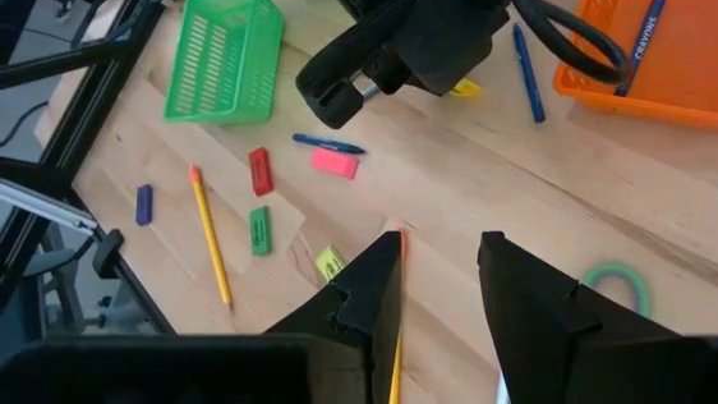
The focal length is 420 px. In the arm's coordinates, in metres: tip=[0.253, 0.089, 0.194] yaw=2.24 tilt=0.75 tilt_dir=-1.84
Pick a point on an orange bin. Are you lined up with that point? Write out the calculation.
Orange bin: pixel (710, 79)
Where the gripper would land if lowered straight down: (564, 262)
Gap right in the image ≈ 0.100 m
Gap up in the image ≈ 0.117 m
Image right, in the arm's axes = (cos(yaw), sin(yaw)) = (cos(2.24), sin(2.24)) = (-0.620, 0.784)
Image up, in the arm's axes = (-sin(yaw), cos(yaw)) = (-0.784, -0.620)
Move = gap right * image right + gap up * image up = 0.100 * (-0.620, 0.784) + 0.117 * (-0.784, -0.620) = (-0.154, 0.006) m
Goal = tip + move = (0.253, 0.089) + (-0.154, 0.006) = (0.099, 0.095) m
Distance to move = sqrt((-0.154)^2 + 0.006^2) = 0.154 m
Lined up (within 0.02 m)? 0.154 >= 0.02, so no
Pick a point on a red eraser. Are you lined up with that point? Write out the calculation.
Red eraser: pixel (259, 156)
Where the gripper would land if lowered straight down: (564, 262)
Gap right in the image ≈ -0.295 m
Gap up in the image ≈ 0.111 m
Image right, in the arm's axes = (cos(yaw), sin(yaw)) = (cos(2.24), sin(2.24)) = (-0.620, 0.784)
Image up, in the arm's axes = (-sin(yaw), cos(yaw)) = (-0.784, -0.620)
Move = gap right * image right + gap up * image up = -0.295 * (-0.620, 0.784) + 0.111 * (-0.784, -0.620) = (0.096, -0.300) m
Goal = tip + move = (0.253, 0.089) + (0.096, -0.300) = (0.349, -0.211) m
Distance to move = sqrt(0.096^2 + (-0.300)^2) = 0.315 m
Lined up (within 0.02 m)? 0.315 >= 0.02, so no
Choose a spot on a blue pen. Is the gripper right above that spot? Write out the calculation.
Blue pen: pixel (532, 90)
Where the gripper would land if lowered straight down: (564, 262)
Gap right in the image ≈ -0.013 m
Gap up in the image ≈ 0.132 m
Image right, in the arm's axes = (cos(yaw), sin(yaw)) = (cos(2.24), sin(2.24)) = (-0.620, 0.784)
Image up, in the arm's axes = (-sin(yaw), cos(yaw)) = (-0.784, -0.620)
Move = gap right * image right + gap up * image up = -0.013 * (-0.620, 0.784) + 0.132 * (-0.784, -0.620) = (-0.095, -0.092) m
Goal = tip + move = (0.253, 0.089) + (-0.095, -0.092) = (0.158, -0.003) m
Distance to move = sqrt((-0.095)^2 + (-0.092)^2) = 0.132 m
Lined up (within 0.02 m)? 0.132 >= 0.02, so no
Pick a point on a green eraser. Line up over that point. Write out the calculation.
Green eraser: pixel (259, 216)
Where the gripper would land if lowered straight down: (564, 262)
Gap right in the image ≈ -0.289 m
Gap up in the image ≈ 0.047 m
Image right, in the arm's axes = (cos(yaw), sin(yaw)) = (cos(2.24), sin(2.24)) = (-0.620, 0.784)
Image up, in the arm's axes = (-sin(yaw), cos(yaw)) = (-0.784, -0.620)
Move = gap right * image right + gap up * image up = -0.289 * (-0.620, 0.784) + 0.047 * (-0.784, -0.620) = (0.142, -0.256) m
Goal = tip + move = (0.253, 0.089) + (0.142, -0.256) = (0.395, -0.167) m
Distance to move = sqrt(0.142^2 + (-0.256)^2) = 0.293 m
Lined up before the move (within 0.02 m)? 0.293 >= 0.02, so no
